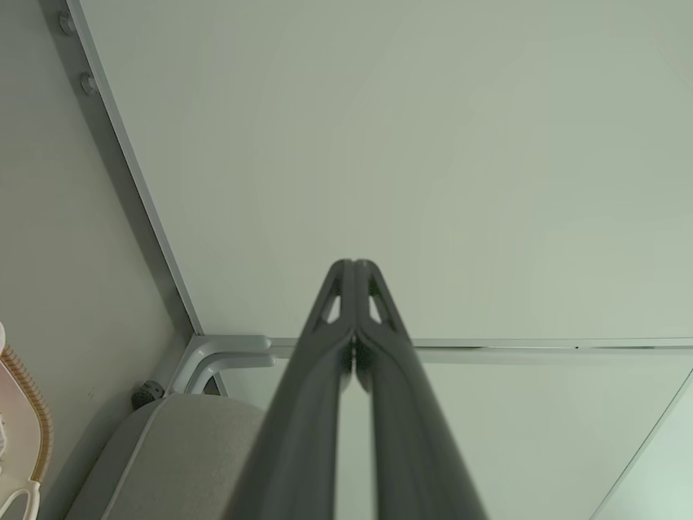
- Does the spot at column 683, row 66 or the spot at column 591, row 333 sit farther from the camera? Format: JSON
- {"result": "spot at column 591, row 333"}
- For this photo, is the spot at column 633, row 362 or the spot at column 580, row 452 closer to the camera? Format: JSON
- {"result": "spot at column 633, row 362"}
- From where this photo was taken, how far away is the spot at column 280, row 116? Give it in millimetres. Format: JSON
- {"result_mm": 675}
